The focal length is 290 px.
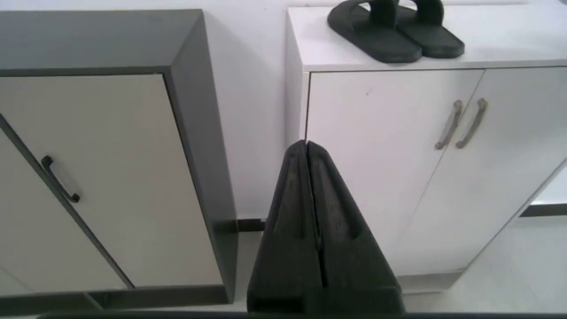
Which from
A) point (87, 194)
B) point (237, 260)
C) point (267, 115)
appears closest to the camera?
point (87, 194)

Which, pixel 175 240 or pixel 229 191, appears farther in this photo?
pixel 229 191

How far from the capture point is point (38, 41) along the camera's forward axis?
0.477 m

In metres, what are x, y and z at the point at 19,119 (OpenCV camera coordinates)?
(-0.411, -0.071, 0.447)

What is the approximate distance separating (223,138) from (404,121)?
522 millimetres

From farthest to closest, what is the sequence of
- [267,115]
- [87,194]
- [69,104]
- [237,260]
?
1. [237,260]
2. [267,115]
3. [87,194]
4. [69,104]

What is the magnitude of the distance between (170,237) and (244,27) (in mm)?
522

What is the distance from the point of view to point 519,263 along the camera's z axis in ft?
3.554

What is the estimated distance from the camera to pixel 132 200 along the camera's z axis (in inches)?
23.06

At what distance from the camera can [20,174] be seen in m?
0.518

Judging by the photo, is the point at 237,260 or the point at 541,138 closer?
the point at 541,138

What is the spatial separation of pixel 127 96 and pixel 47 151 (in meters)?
0.193

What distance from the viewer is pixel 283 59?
723 millimetres

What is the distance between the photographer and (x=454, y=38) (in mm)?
480

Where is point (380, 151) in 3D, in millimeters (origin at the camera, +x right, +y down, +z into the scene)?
(188, -26, 562)

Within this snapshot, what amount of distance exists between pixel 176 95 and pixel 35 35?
0.296 m

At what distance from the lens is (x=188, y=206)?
1.997 ft

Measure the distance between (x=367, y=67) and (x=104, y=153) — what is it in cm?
46.5

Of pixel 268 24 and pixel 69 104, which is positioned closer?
pixel 69 104

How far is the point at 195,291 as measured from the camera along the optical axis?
3.074 feet

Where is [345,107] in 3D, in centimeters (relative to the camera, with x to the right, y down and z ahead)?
(10.6, -9.7, 49.4)

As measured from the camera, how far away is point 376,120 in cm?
51.6

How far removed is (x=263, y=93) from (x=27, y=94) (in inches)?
19.28
